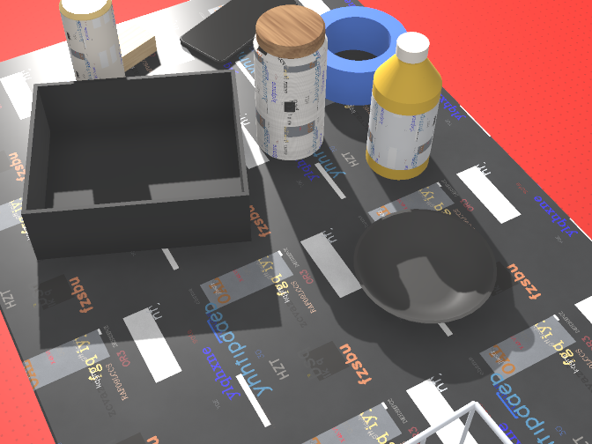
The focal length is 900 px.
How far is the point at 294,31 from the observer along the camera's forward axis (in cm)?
84.2

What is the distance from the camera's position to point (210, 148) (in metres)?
0.953

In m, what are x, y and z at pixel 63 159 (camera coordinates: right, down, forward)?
(-0.244, -0.065, 0.941)

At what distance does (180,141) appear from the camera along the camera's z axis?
3.148 ft

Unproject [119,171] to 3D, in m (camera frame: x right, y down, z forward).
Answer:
(-0.183, -0.053, 0.931)

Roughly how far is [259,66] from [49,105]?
23.7cm

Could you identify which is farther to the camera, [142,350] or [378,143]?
[378,143]

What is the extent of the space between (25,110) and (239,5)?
29.1 centimetres

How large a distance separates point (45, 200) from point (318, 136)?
286 mm

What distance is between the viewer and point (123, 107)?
953mm

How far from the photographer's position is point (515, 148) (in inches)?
76.15

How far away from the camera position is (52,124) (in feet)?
3.146

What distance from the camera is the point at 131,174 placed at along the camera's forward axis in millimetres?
928

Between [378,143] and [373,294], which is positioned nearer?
[373,294]

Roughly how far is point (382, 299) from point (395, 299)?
17mm

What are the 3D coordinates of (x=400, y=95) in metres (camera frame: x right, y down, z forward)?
(0.098, -0.119, 0.848)

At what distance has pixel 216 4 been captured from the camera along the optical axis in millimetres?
1115

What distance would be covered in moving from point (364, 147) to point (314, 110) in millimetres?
90

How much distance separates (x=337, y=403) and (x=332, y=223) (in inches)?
7.80

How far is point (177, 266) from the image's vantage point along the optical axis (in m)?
0.858
